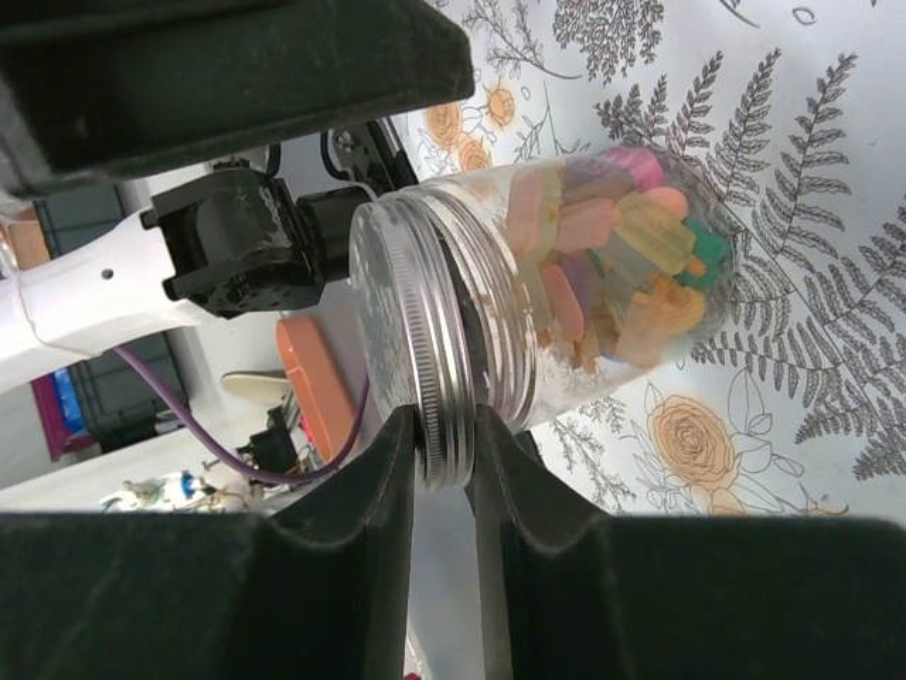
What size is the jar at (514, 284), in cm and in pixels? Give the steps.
Physical size ≈ 12.6 cm
Endpoints: (368, 370), (698, 178)
Size in pixels = sqrt((698 - 368)^2 + (370 - 178)^2) = 382 px
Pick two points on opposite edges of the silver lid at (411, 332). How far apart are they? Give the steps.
Physical size ≈ 8.3 cm
Endpoints: (383, 197), (444, 487)
Size in pixels = sqrt((444 - 383)^2 + (487 - 197)^2) = 296 px
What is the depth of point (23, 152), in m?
0.091
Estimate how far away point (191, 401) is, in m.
2.119
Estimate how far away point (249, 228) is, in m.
0.323
